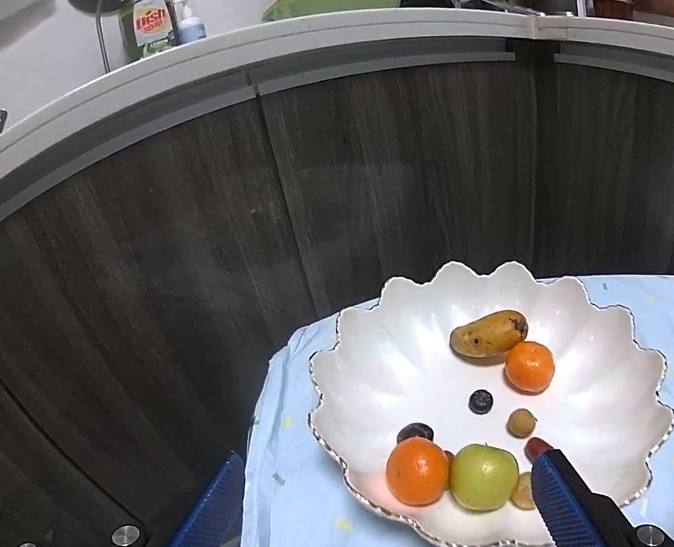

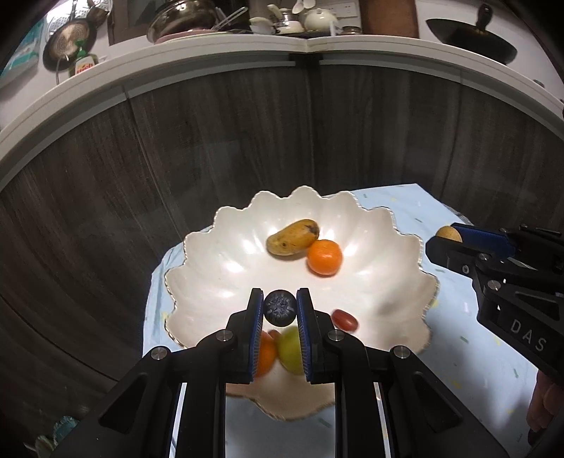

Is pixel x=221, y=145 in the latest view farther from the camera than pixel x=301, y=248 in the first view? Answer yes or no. no
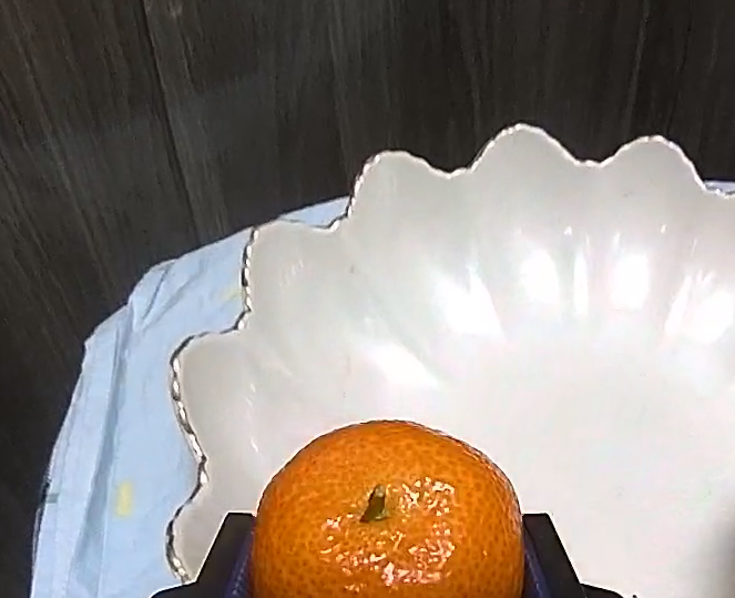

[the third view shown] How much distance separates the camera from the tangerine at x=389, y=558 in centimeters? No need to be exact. ~9 cm
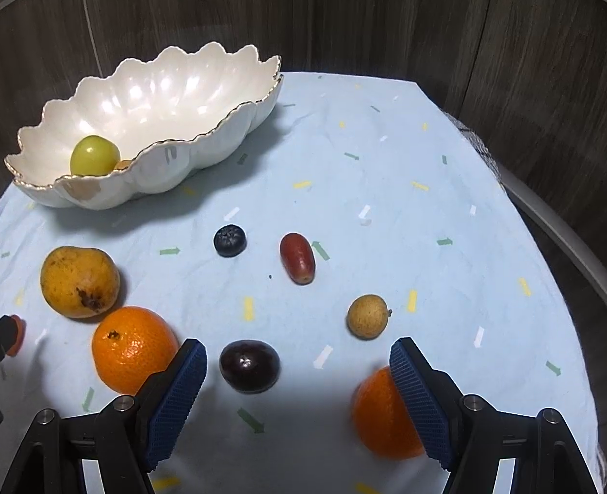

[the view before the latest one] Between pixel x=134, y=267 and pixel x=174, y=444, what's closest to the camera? pixel x=174, y=444
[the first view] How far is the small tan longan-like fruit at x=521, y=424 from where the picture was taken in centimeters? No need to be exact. ~27 cm
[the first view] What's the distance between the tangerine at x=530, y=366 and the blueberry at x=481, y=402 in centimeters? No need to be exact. ~5 cm
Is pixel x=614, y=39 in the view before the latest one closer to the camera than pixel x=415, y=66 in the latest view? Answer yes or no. no
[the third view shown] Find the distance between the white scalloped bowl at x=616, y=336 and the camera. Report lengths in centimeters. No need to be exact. ~28 cm
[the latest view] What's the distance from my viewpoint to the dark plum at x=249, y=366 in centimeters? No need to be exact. ~12 cm
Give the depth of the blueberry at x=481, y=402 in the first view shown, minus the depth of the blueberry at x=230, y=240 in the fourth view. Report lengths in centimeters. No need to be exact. 12 cm
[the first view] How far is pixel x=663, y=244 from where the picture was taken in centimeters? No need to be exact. ~44 cm
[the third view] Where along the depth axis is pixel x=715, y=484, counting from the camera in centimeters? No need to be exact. ~23 cm
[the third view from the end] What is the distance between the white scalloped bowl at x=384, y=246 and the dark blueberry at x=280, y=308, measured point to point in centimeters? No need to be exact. ~19 cm
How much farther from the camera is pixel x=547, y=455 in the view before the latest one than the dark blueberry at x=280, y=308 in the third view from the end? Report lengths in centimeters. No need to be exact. 13 cm
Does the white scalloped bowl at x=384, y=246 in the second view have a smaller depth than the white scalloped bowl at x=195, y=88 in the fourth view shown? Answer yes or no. yes
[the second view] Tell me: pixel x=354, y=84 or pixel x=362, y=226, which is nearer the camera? pixel x=362, y=226
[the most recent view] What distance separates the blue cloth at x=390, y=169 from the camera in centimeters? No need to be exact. ~25 cm
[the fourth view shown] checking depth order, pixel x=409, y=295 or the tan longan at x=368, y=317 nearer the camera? the tan longan at x=368, y=317
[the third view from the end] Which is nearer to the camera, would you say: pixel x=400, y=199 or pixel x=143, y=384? pixel x=143, y=384
